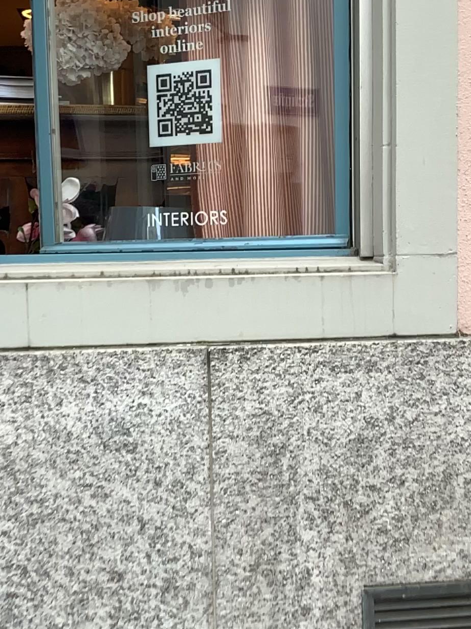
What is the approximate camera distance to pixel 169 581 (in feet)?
5.68

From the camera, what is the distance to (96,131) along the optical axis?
8.06 ft

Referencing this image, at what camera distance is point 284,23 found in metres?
2.21

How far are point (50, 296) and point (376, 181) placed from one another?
742mm

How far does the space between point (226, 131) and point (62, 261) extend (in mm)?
692

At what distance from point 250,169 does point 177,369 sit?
687 millimetres

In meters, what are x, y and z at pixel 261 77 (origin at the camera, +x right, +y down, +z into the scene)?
(0.07, -0.64, 2.20)

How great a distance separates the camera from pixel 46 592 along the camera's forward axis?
171 centimetres

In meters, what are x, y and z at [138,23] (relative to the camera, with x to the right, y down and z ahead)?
(-0.26, -0.79, 2.22)

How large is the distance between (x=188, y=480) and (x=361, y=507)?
0.38m

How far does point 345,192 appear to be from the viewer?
1.88 metres

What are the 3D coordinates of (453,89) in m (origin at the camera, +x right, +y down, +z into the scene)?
(0.47, -0.49, 1.74)

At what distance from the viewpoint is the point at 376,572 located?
177 cm

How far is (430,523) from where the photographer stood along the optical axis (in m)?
1.77

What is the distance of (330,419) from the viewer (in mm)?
1745

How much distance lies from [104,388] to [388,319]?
24.5 inches

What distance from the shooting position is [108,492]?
172 cm
